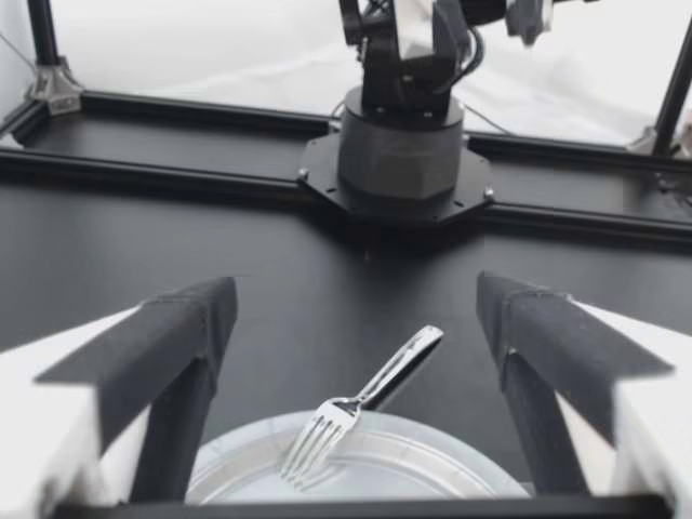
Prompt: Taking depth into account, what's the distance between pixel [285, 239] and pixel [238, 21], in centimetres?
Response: 42.9 centimetres.

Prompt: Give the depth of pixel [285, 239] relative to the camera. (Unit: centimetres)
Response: 63.6 centimetres.

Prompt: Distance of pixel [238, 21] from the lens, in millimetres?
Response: 926 millimetres.

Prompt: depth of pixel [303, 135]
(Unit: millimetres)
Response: 818 millimetres.

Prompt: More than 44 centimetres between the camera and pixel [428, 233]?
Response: Yes.

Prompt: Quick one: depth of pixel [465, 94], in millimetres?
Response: 967 millimetres.

